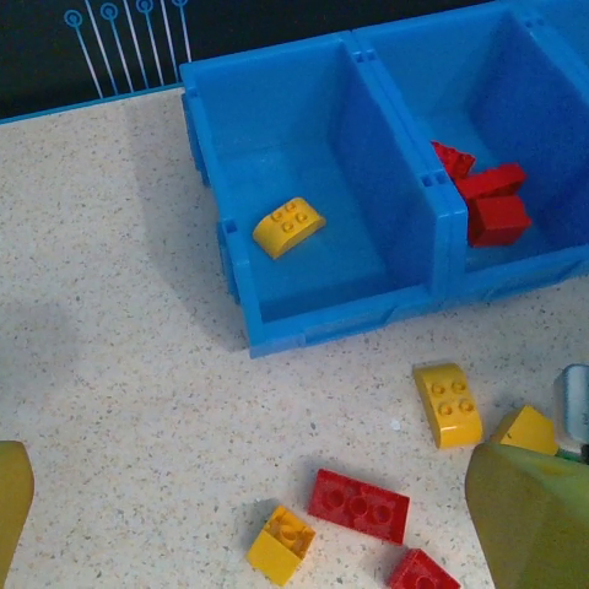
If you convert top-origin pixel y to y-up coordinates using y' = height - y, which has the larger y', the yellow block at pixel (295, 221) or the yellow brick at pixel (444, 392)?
the yellow block
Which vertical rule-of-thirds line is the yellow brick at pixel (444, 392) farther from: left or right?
left
